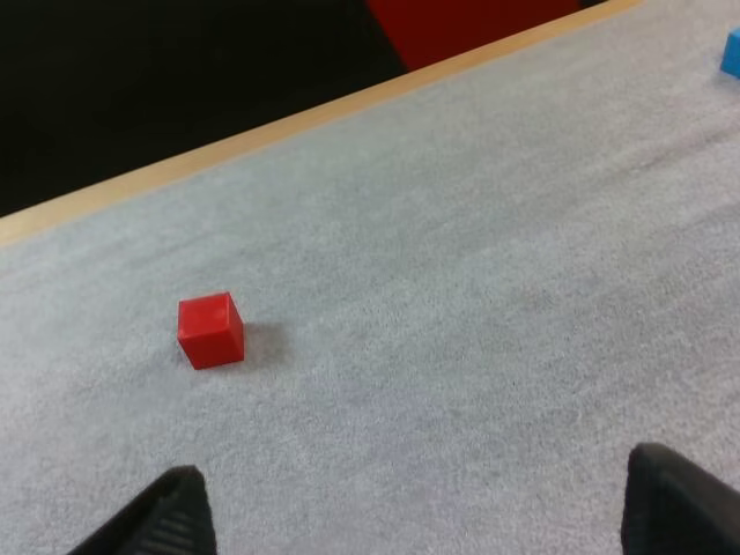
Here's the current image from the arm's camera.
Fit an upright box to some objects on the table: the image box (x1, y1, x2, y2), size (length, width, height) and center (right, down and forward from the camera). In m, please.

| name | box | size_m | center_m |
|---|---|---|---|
| red cube | [178, 293, 245, 370] | [0.041, 0.038, 0.038] | [-0.115, 0.042, 0.527] |

